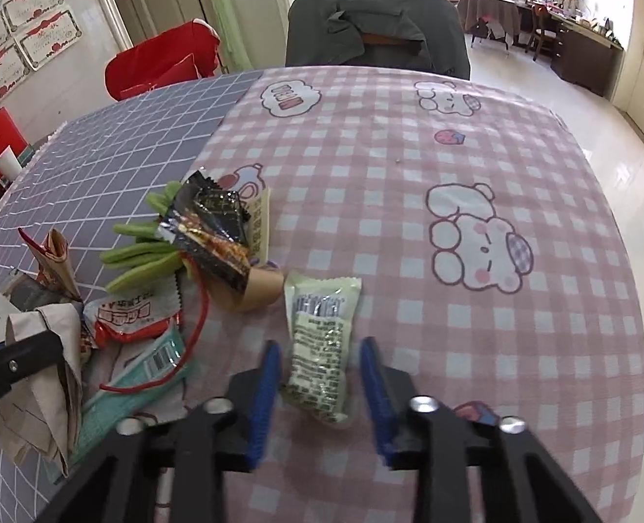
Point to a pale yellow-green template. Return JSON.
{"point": null}

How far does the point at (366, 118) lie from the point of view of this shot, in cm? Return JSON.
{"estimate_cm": 23.2}

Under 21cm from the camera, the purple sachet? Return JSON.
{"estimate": null}

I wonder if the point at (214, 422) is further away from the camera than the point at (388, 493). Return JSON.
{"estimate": false}

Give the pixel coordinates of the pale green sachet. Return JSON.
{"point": [319, 342]}

